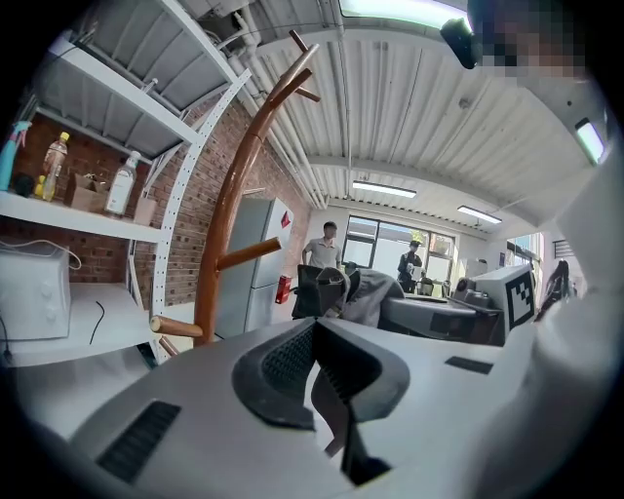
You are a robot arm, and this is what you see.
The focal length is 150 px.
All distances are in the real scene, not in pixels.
How far are point (175, 253) and point (397, 198) from each other? Roughly is fine.
410 centimetres
how far is it point (437, 276) to point (447, 201)
Roughly is fine.
210 centimetres
Give me the range from the camera to point (397, 198). Roughly is fine.
319 centimetres
closer to camera: point (444, 275) or point (175, 253)?
point (175, 253)
Pick the nearer of point (447, 201) and point (437, 276).
point (447, 201)
How far does point (448, 279) lie from the point of view of this shot? Roughly is fine.
326 centimetres
Point (448, 279) and point (347, 192): distance? Roughly is fine.
377 centimetres
Is point (347, 192) less than 200 centimetres from the camera?
no
